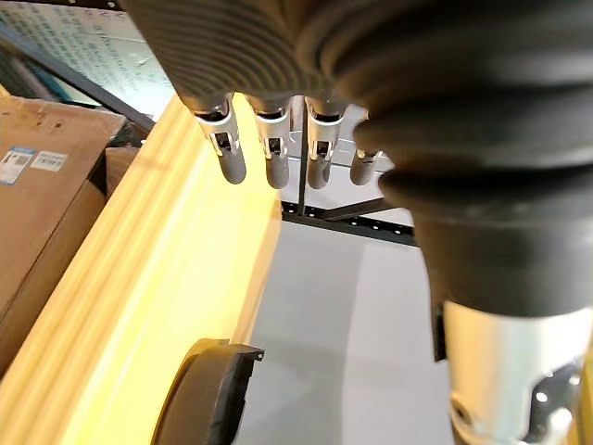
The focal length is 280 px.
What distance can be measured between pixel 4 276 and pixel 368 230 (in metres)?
0.699

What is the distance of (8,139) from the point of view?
1.330ft

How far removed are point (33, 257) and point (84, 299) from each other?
0.795ft

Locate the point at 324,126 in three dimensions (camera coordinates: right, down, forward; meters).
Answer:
(0.009, -0.049, 0.132)

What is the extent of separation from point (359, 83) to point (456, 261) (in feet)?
0.132

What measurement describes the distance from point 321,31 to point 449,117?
29 millimetres

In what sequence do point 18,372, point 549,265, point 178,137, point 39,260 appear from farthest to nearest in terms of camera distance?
point 39,260 → point 178,137 → point 18,372 → point 549,265

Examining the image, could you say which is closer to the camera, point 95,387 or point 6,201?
point 95,387

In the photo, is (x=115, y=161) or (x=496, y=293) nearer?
(x=496, y=293)

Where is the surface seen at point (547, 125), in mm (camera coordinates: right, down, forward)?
(35, -15, 41)

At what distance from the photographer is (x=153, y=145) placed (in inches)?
9.35

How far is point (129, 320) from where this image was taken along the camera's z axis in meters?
0.183

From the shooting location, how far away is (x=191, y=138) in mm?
246

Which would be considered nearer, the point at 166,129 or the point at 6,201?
the point at 166,129

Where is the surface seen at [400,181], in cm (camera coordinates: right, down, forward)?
(2.0, -1.0, 5.9)

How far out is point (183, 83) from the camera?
0.086 metres

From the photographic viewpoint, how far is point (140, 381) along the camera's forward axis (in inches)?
8.24

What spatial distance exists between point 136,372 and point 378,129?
0.232m

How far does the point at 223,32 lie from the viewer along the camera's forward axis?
6.3 cm

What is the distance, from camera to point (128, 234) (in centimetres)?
20.0

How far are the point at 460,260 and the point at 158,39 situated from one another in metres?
0.084

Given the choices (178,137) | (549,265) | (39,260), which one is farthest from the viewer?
(39,260)

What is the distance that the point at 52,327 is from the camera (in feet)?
0.554
